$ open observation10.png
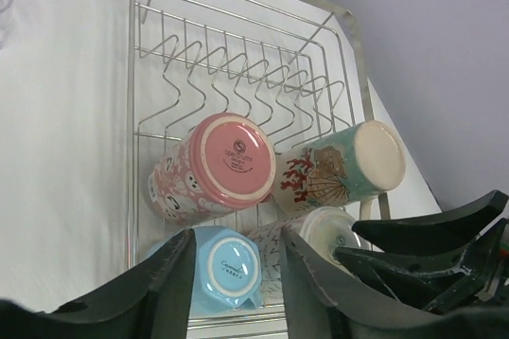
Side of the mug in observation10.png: right.
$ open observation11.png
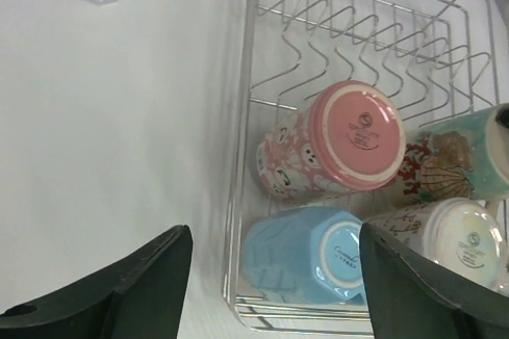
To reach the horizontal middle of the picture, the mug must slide left.
